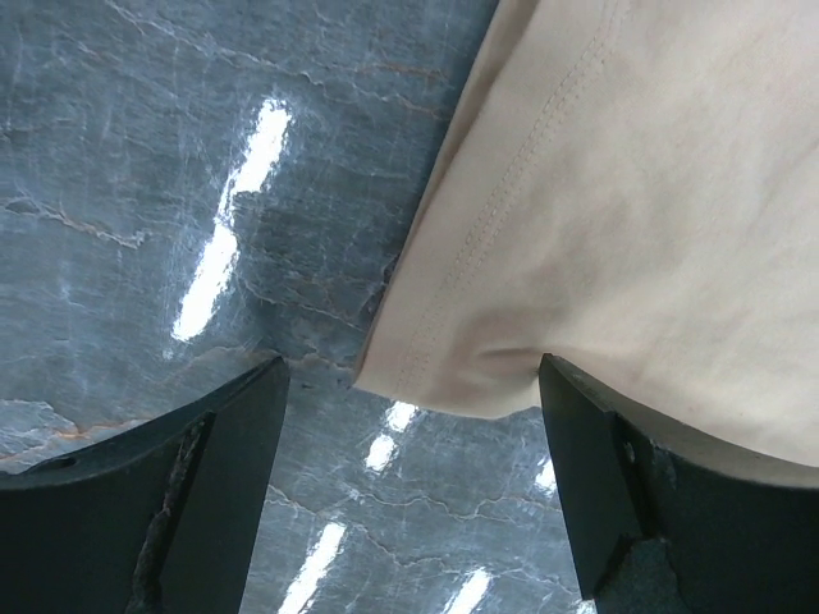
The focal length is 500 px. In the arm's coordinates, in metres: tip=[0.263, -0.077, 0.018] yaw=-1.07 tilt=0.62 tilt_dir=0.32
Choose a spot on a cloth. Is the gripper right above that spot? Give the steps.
Cloth: pixel (618, 216)
Where the gripper would land: (408, 362)
Gap right in the picture ≈ 0.064 m
Gap up in the picture ≈ 0.044 m
Picture right, in the arm's axes = (cos(yaw), sin(yaw)) = (cos(-1.07), sin(-1.07)) = (0.480, -0.877)
Picture up, in the arm's axes = (-sin(yaw), cos(yaw)) = (0.877, 0.480)
Move = gap right × picture right + gap up × picture up = 0.064 × (0.480, -0.877) + 0.044 × (0.877, 0.480) = (0.069, -0.035) m
Target = tip + move = (0.263, -0.077) + (0.069, -0.035) = (0.332, -0.112) m
Length of the move = √(0.069² + (-0.035)²) = 0.077 m
Lined up (within 0.02 m)? 0.077 ≥ 0.02, so no
